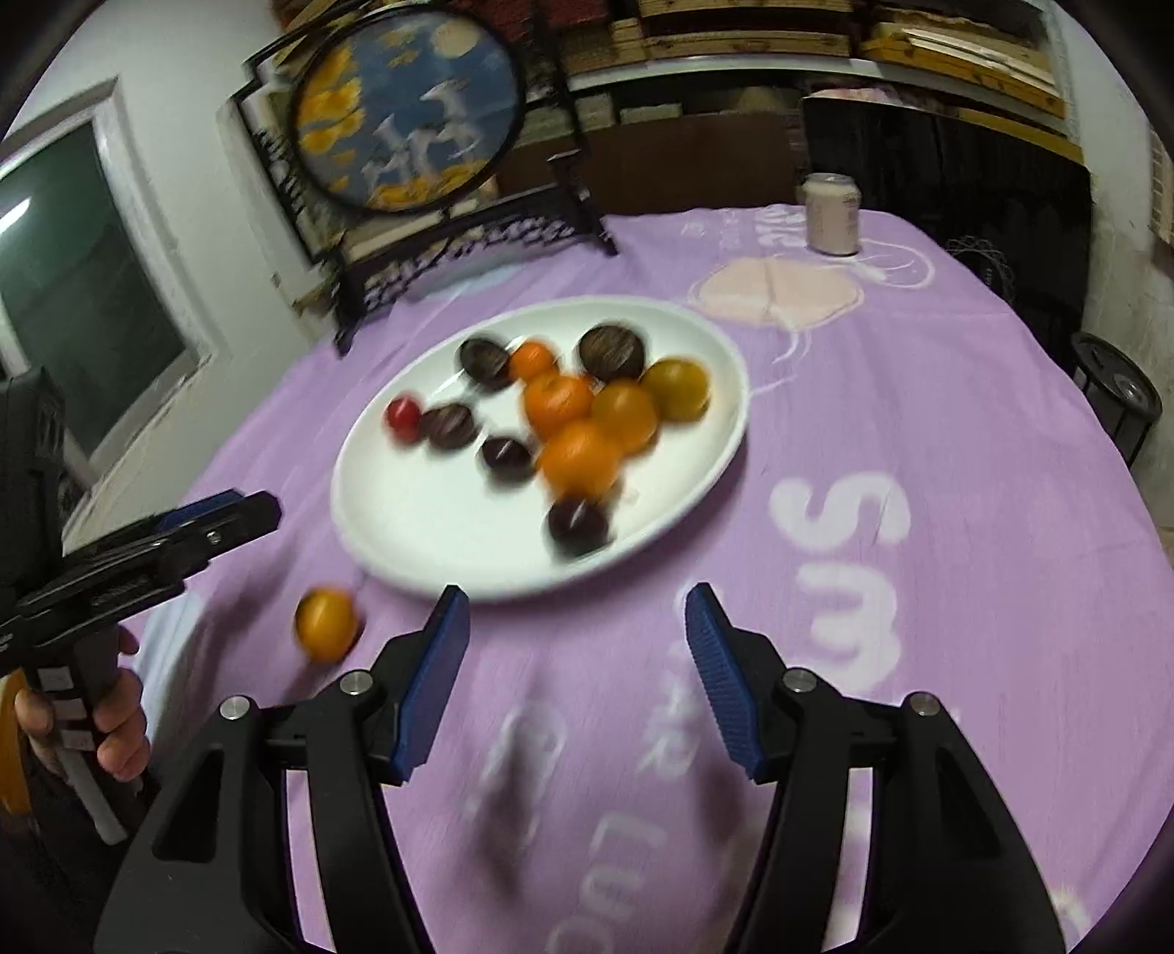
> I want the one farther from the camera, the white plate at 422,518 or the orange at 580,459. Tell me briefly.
The white plate, it's more distant.
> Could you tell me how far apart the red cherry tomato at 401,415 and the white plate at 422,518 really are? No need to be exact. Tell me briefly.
They're about 0.08 m apart.
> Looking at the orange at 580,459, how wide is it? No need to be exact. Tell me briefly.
Something like 0.04 m.
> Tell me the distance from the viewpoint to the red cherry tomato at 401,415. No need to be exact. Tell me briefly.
Its depth is about 0.29 m.
